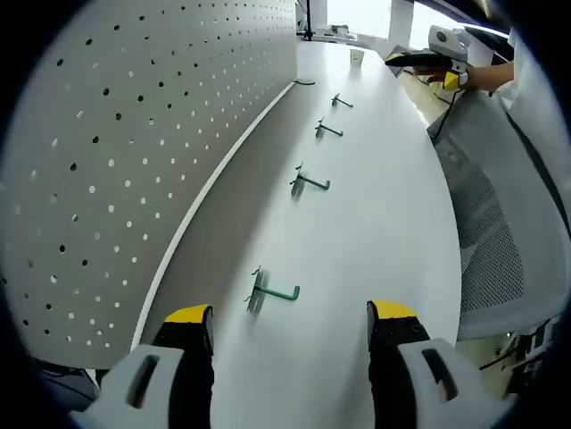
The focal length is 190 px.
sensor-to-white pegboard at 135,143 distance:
110 millimeters.
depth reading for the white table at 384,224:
200 millimeters.
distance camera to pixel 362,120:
320 millimeters.
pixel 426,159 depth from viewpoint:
260 millimeters.
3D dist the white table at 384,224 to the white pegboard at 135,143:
267 millimeters.
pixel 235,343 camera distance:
144 millimeters.
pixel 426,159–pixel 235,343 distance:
390 millimeters.
